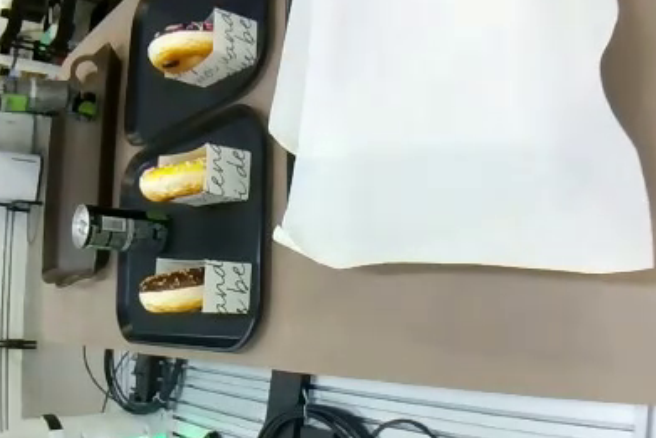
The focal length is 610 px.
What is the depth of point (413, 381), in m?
0.46
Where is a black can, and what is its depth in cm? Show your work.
Pixel: (101, 229)
Endpoints: (117, 250), (121, 210)
Span in the image = sqrt((121 - 117)**2 + (250 - 210)**2) = 40 px
Actual span ~ 4.9 cm
Distance = focal length * actual span / span in the image = 610 * 4.9 / 40 = 74.7 cm
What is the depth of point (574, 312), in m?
0.36
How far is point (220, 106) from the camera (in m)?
0.68
